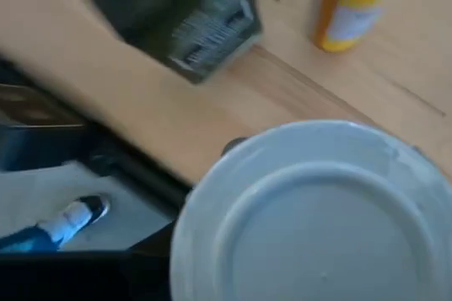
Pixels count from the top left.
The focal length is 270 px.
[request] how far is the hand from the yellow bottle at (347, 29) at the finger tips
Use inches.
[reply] The fingertips are 3.5 inches from the yellow bottle at (347, 29).
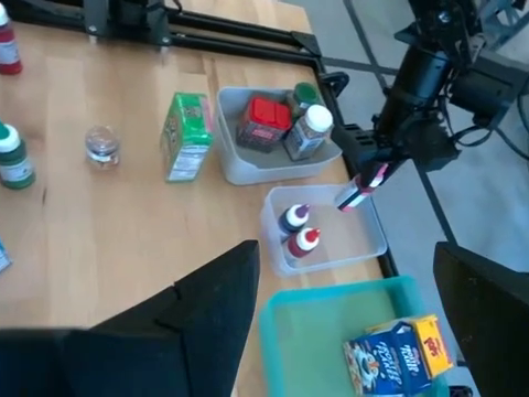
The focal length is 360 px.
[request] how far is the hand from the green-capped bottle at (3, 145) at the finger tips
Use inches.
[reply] The fingertips are 16.8 inches from the green-capped bottle at (3, 145).
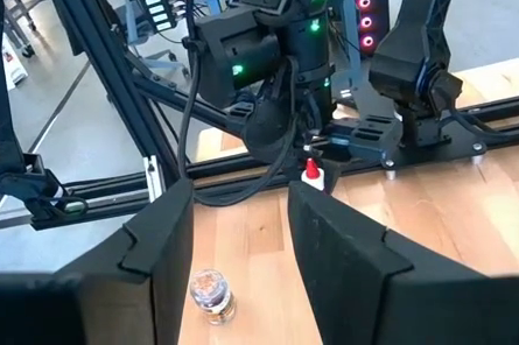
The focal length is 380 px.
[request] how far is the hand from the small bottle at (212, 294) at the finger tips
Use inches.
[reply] The fingertips are 13.3 inches from the small bottle at (212, 294).
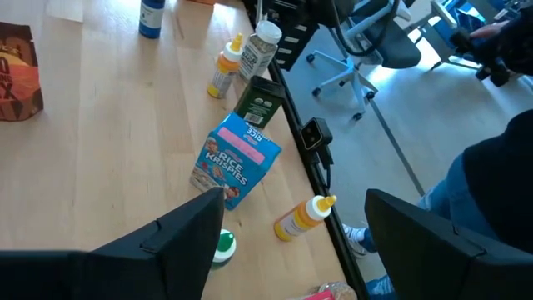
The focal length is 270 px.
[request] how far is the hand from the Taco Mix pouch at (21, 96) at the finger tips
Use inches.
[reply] The fingertips are 13.4 inches from the Taco Mix pouch at (21, 96).
